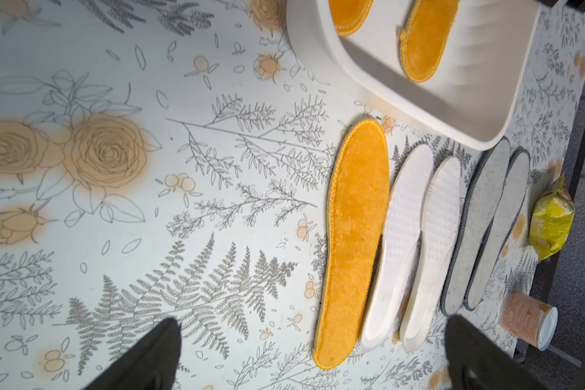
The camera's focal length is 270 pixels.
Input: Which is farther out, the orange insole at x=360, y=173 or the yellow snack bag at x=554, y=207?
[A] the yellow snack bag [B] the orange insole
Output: A
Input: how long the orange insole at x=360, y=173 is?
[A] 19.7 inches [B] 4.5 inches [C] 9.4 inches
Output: C
